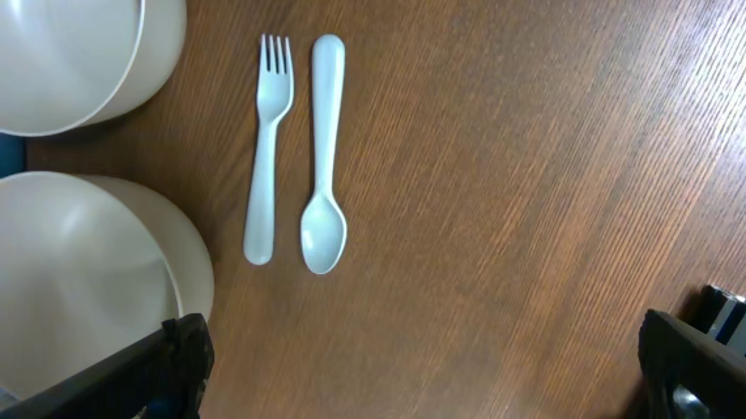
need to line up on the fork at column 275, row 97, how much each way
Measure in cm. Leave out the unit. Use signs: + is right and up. -9.7, +0.4
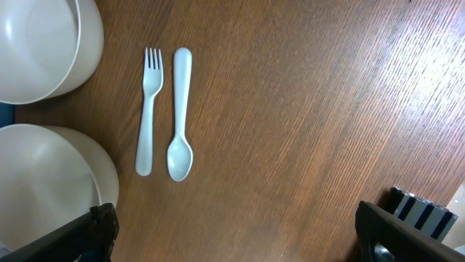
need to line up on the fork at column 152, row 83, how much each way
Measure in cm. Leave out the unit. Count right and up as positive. -9.7, +0.3
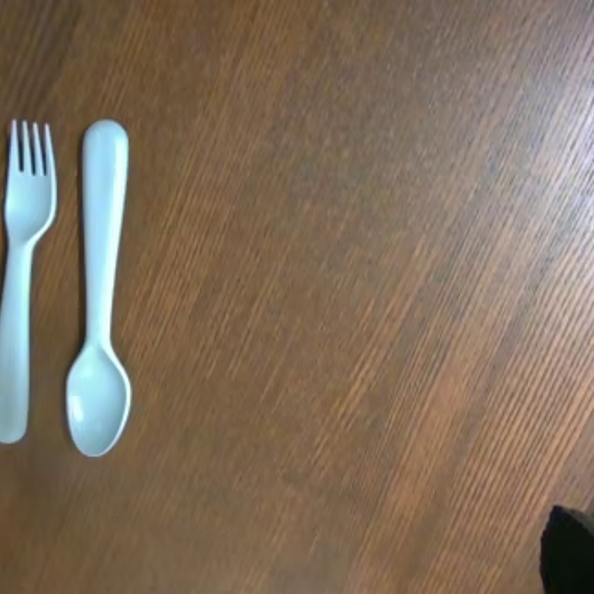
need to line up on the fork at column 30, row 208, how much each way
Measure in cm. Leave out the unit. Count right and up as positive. -9.7, +0.4
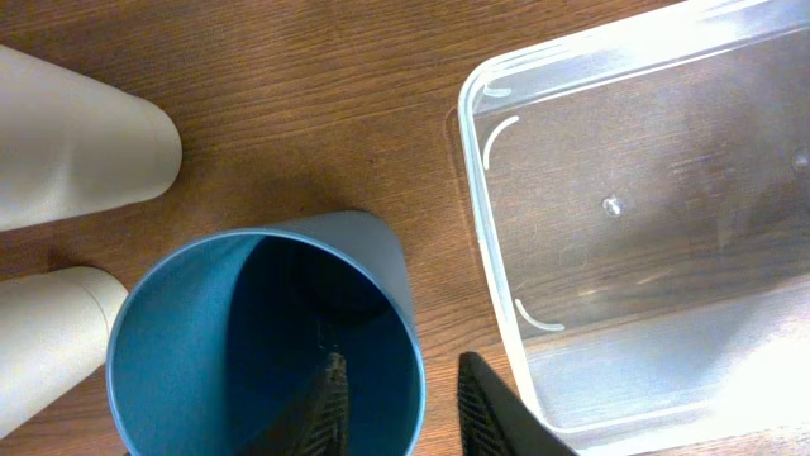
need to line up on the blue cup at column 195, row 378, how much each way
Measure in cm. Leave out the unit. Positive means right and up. -7.1, -3.5
